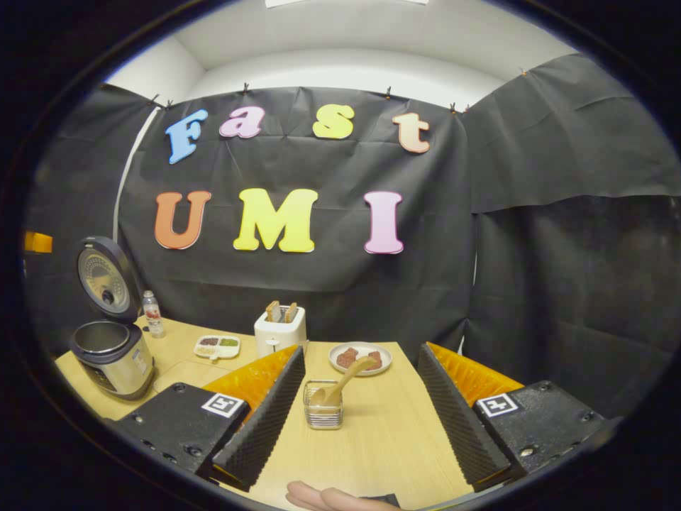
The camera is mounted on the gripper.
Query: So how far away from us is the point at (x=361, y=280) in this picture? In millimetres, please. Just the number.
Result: 951
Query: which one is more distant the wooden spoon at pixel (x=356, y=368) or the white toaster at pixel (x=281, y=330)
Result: white toaster
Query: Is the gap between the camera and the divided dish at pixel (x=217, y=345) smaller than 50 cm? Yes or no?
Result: No
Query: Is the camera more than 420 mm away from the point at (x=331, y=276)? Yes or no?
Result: Yes
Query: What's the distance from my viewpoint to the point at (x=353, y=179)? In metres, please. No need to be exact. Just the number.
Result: 0.96
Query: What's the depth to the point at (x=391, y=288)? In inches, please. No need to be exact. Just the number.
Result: 38
